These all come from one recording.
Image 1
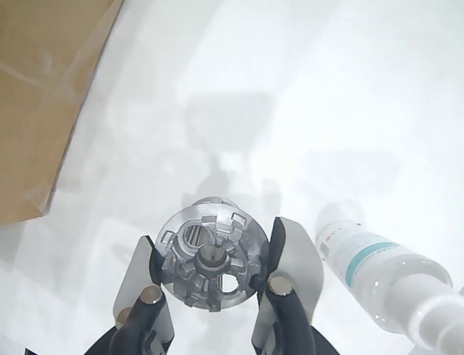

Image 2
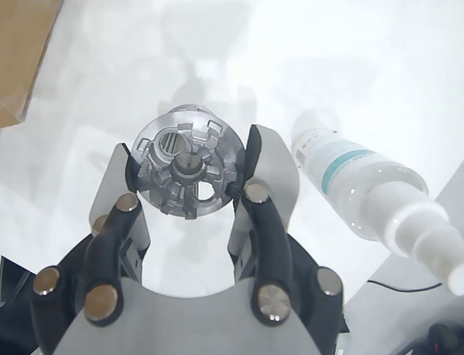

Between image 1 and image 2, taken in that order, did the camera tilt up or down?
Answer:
Down.
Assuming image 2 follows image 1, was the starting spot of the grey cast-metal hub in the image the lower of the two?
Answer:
Yes.
